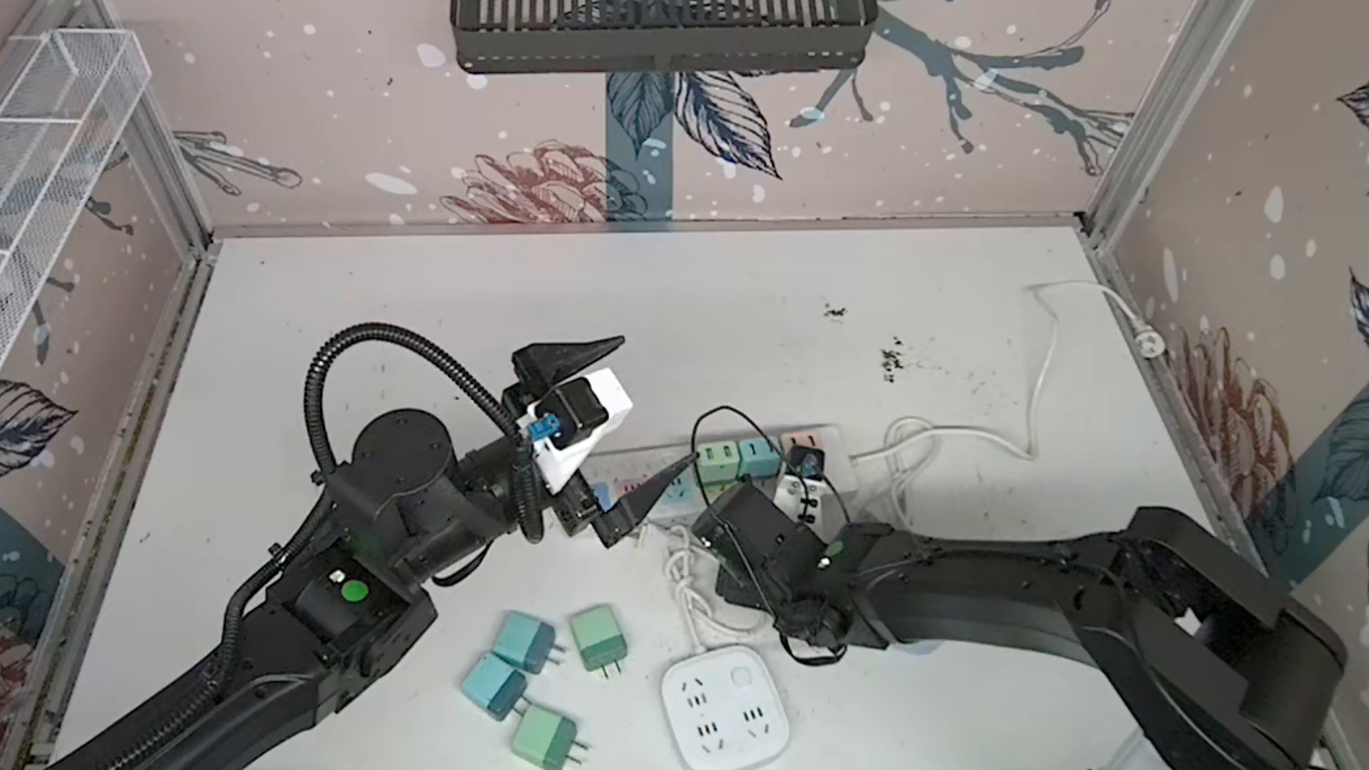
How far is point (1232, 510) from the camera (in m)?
1.025
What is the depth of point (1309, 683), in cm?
47.5
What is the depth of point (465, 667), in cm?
86.8
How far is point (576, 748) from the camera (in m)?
0.823
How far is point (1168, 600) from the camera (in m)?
0.518
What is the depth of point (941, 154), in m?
1.206
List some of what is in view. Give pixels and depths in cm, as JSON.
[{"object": "white square socket cube", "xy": [725, 707], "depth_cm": 82.4}, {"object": "teal charger plug", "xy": [497, 686], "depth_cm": 84.0}, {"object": "teal charger plug", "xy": [529, 642], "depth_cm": 86.1}, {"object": "white power strip cable", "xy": [1150, 343], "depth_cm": 114.4}]
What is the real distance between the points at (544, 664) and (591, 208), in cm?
60.2
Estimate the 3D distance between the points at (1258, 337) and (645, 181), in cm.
69.6
